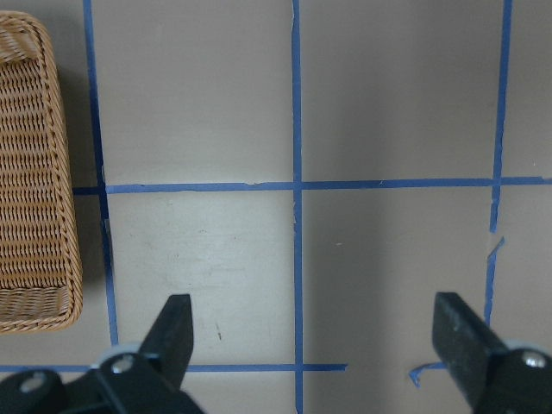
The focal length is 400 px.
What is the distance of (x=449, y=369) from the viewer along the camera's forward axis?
0.429ft

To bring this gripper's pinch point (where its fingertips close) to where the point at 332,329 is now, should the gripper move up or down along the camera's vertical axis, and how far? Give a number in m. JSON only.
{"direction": "down", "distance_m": 0.119}

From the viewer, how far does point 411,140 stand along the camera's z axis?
0.475 metres

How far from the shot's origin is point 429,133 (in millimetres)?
474

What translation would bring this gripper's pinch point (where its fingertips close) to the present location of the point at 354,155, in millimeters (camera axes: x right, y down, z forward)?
(73, -98, 320)

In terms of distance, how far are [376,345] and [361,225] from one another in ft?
0.516

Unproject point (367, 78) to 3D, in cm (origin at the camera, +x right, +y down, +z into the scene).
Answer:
(9.8, -14.7, 46.5)

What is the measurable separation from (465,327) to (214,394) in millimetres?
483

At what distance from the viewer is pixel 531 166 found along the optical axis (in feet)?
1.568

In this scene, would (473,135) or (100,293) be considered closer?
(473,135)

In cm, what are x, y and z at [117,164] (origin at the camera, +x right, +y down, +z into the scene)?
(-19.8, -5.0, 48.4)

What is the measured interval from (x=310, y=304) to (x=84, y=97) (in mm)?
370

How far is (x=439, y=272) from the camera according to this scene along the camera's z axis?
0.499m

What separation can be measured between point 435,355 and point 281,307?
0.206m

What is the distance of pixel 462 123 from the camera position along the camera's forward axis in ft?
1.547

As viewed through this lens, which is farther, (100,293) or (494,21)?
(100,293)

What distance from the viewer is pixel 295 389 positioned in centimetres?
52.4

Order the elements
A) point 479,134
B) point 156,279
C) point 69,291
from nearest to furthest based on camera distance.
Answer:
point 69,291, point 479,134, point 156,279

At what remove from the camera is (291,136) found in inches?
18.76

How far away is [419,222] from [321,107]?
18.2 centimetres

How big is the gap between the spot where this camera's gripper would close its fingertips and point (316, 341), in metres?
0.381

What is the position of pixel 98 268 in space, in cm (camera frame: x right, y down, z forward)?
(-23.1, 7.9, 50.5)

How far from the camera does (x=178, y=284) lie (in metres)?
0.506

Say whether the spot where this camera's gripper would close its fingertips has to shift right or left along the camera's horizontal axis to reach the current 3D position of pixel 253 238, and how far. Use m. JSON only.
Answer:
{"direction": "left", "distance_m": 0.048}

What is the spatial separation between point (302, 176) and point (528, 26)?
30.7 cm

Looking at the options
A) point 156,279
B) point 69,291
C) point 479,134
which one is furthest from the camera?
point 156,279
